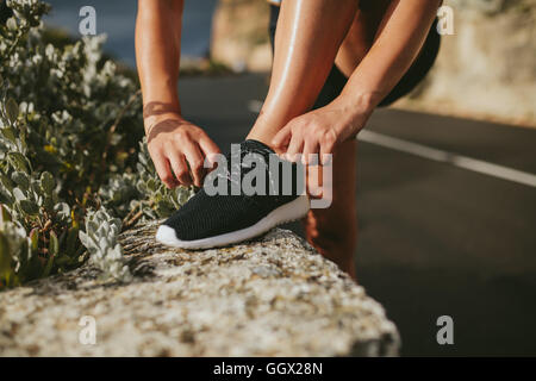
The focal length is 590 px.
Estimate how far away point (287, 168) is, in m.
0.880
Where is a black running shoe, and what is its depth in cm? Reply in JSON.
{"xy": [238, 204], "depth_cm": 86.3}
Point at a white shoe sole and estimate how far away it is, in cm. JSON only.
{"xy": [241, 233], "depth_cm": 86.9}
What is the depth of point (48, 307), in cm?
72.5
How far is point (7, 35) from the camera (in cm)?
110.5
